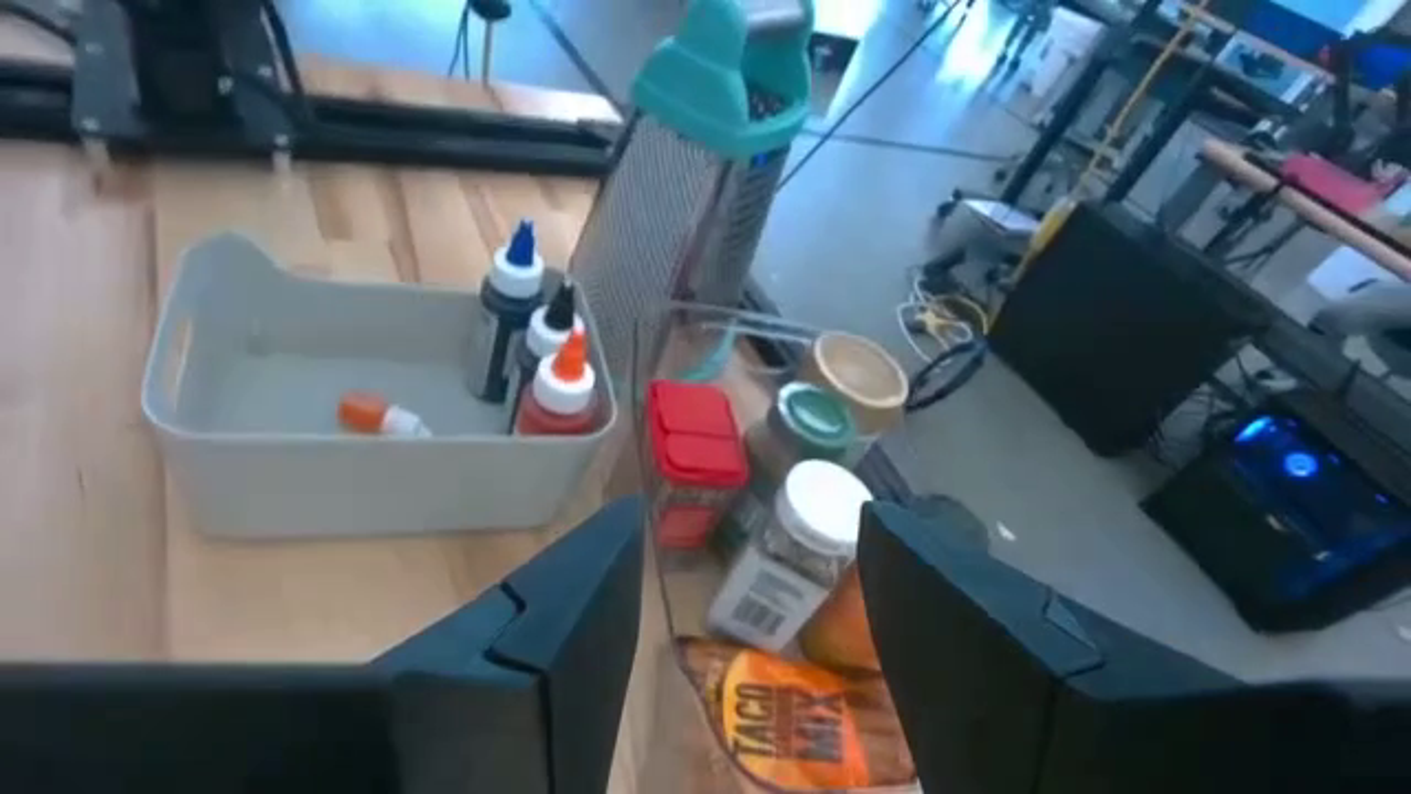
Does the width of the spice jar at 796,554 exceed 7.6 cm? -> No.
Let me know the depth of the grey plastic tray. Give it in centimetres. A rough figure will do. -> Roughly 40 cm.
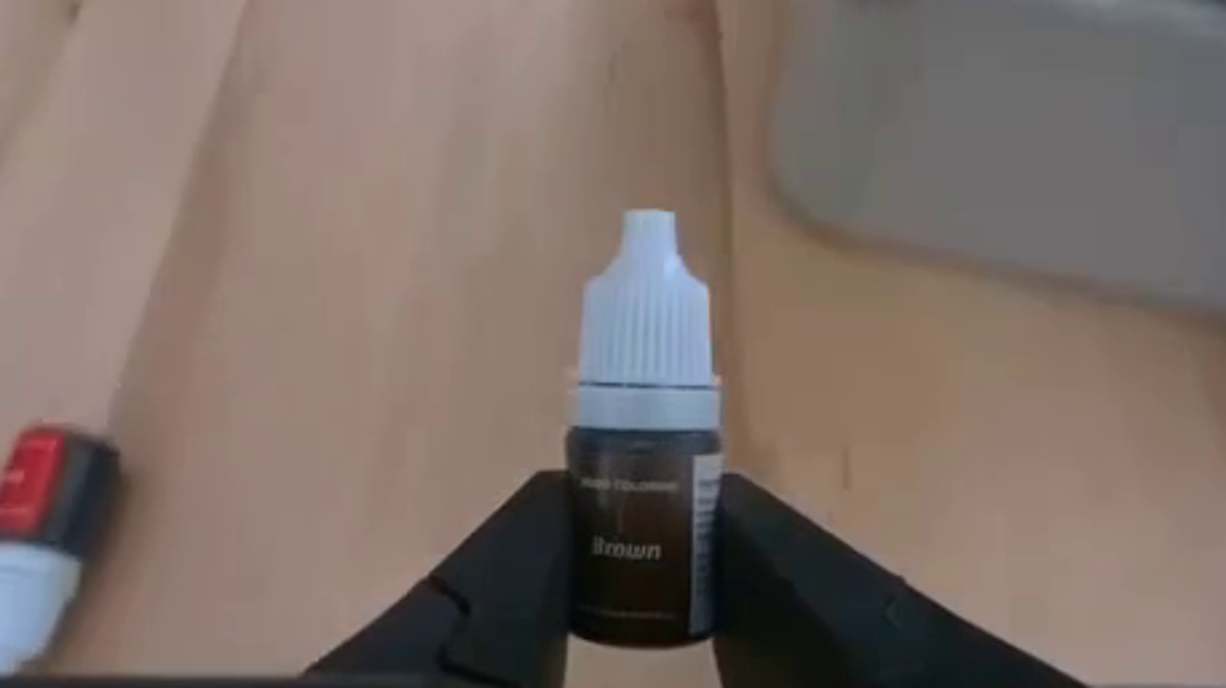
Does the width of the small vial at 646,392 exceed 3 cm? -> No.
Let me know the depth of the small vial at 646,392. Give it in centimetres. A rough figure will do. -> Roughly 9 cm.
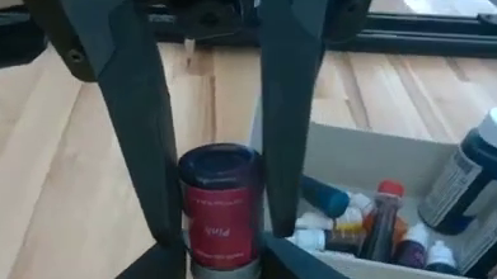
Does the width of the small red-labelled jar at 220,166 exceed 4 cm? -> No.
Let me know the depth of the red cap at 389,187. Give it in centimetres. A rough figure will do. -> Roughly 29 cm.
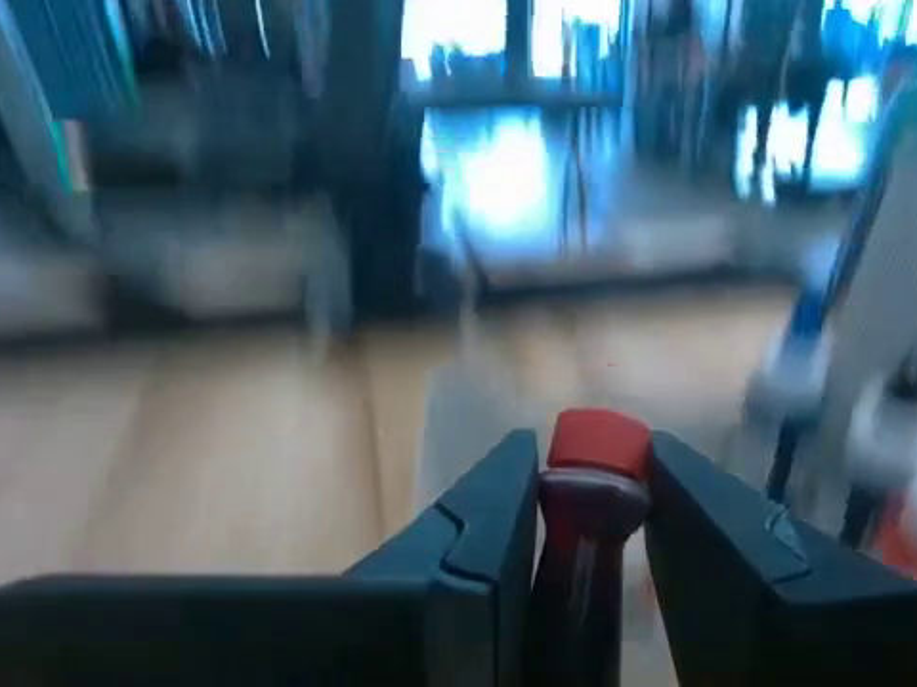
Let me know the depth of the red cap at 604,439. Give it in centimetres. A rough figure will do. -> Roughly 9 cm.
